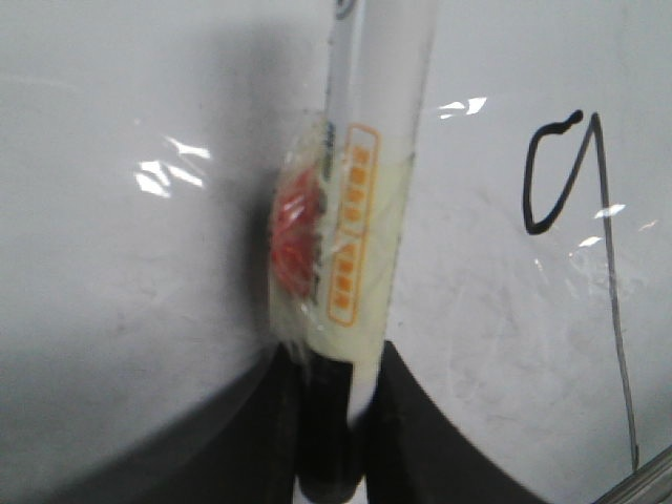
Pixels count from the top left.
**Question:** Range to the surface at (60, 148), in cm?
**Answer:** 10.2 cm

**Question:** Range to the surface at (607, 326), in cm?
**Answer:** 19.7 cm

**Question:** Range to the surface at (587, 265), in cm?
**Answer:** 18.5 cm

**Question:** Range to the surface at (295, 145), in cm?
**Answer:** 11.5 cm

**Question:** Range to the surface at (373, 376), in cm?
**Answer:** 9.3 cm

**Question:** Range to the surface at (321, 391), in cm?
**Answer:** 9.9 cm

